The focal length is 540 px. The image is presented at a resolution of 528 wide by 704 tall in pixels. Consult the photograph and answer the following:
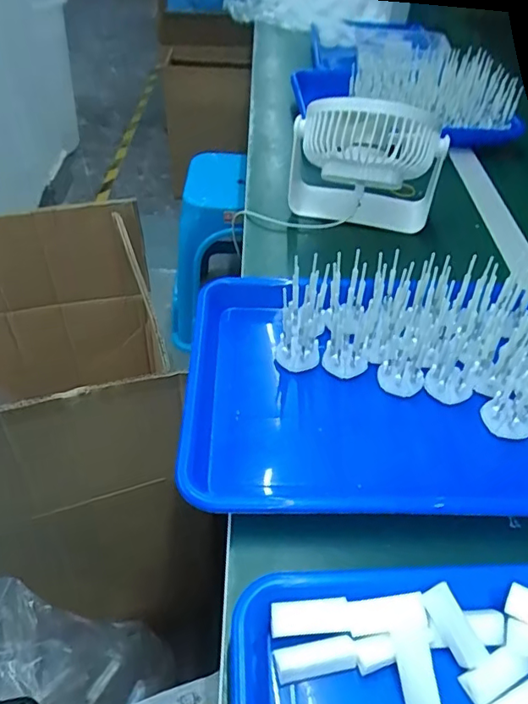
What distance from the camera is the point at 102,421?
0.55 meters

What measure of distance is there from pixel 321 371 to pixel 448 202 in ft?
0.97

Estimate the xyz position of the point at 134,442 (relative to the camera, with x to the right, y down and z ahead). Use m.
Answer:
(-0.142, 0.098, 0.590)

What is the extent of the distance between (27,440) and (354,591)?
361 millimetres

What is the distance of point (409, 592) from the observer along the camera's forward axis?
32.2 centimetres

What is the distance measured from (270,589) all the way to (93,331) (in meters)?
0.68

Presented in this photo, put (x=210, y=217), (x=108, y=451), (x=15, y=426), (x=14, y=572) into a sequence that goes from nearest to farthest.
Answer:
(x=15, y=426), (x=108, y=451), (x=14, y=572), (x=210, y=217)

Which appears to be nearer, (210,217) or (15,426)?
(15,426)

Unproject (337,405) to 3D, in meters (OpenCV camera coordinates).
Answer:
(0.062, 0.045, 0.455)

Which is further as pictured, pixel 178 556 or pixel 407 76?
pixel 407 76

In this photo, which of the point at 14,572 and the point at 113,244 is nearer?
the point at 14,572

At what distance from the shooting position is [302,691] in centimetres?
30.6

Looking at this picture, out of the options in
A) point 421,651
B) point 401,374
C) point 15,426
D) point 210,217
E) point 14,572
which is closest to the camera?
point 421,651

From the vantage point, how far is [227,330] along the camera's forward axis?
1.704 ft

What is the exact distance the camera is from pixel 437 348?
473mm

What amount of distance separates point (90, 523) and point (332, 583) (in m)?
0.43

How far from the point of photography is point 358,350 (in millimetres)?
468

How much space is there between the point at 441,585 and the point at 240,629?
12.1 cm

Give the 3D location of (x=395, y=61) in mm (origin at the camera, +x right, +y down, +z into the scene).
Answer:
(220, -486, 905)

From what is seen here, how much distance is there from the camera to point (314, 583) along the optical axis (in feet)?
1.06

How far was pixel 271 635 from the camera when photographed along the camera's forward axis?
1.046ft

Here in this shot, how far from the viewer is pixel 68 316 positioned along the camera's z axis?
0.88 m

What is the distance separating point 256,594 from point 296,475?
0.362 ft
